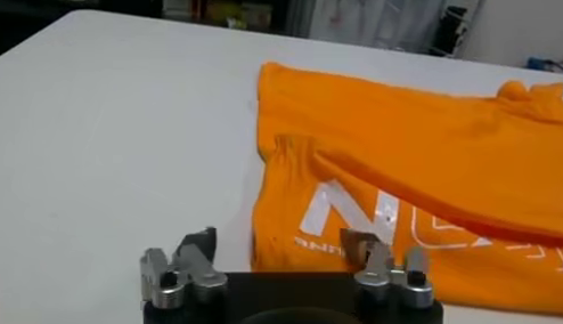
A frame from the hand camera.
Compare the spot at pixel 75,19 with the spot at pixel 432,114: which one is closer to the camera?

The spot at pixel 432,114 is closer to the camera.

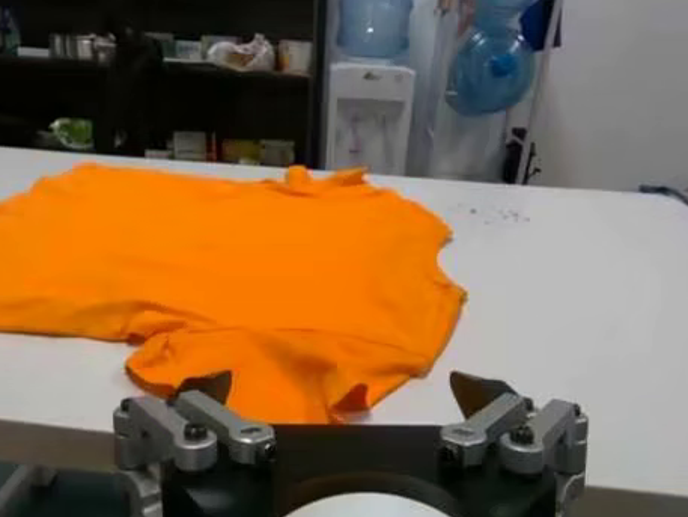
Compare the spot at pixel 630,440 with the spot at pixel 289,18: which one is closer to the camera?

The spot at pixel 630,440 is closer to the camera.

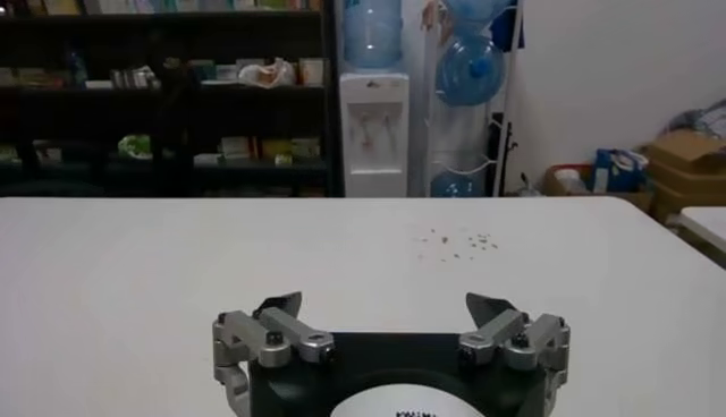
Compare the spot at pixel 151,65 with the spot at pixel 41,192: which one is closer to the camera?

The spot at pixel 41,192 is closer to the camera.

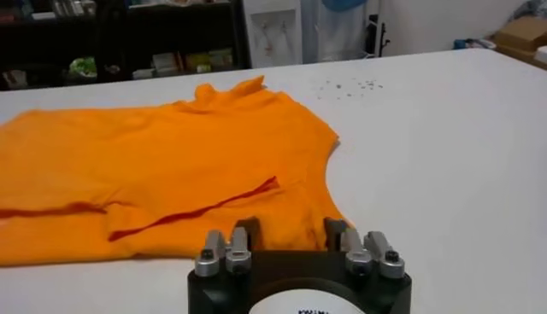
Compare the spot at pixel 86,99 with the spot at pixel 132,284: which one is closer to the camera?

The spot at pixel 132,284 is closer to the camera.

